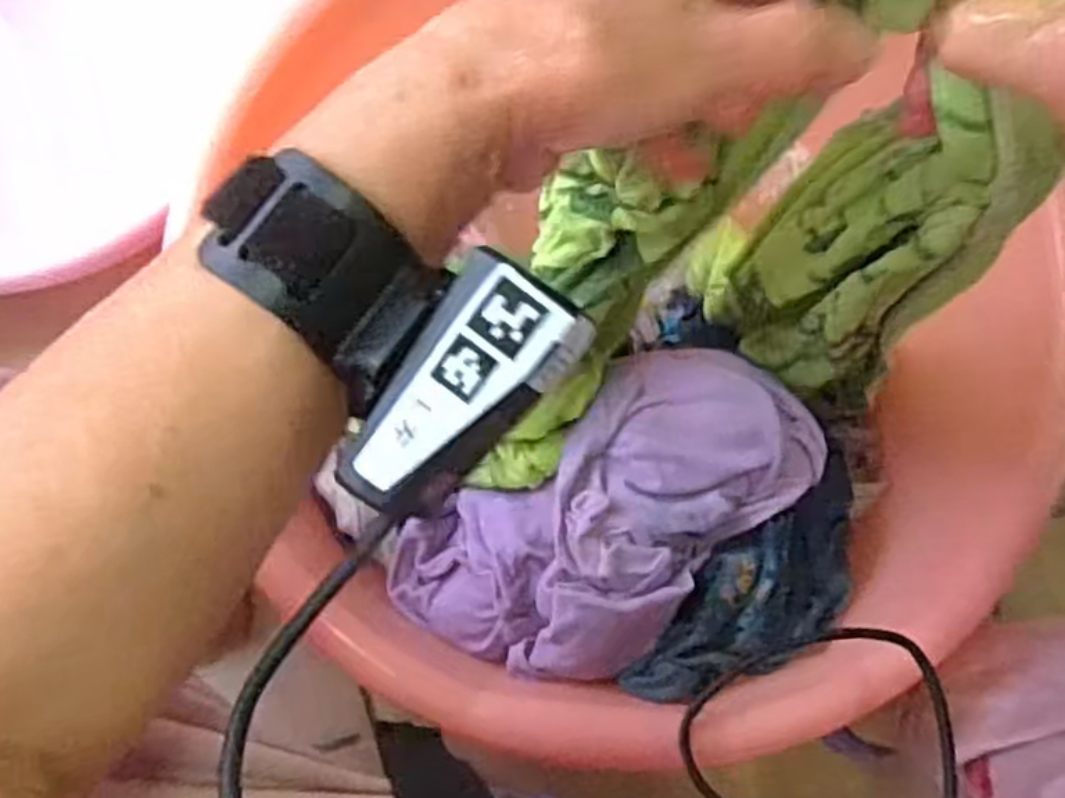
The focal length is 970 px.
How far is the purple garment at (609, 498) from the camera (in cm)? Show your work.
Opposite edges: (453, 642), (785, 389)
Physical size ≈ 22.0 cm
Apparent size = √((785 - 453)² + (642 - 389)²) = 417 px
Distance = focal length · physical size / apparent size = 970 · 22.0 / 417 = 51.2 cm
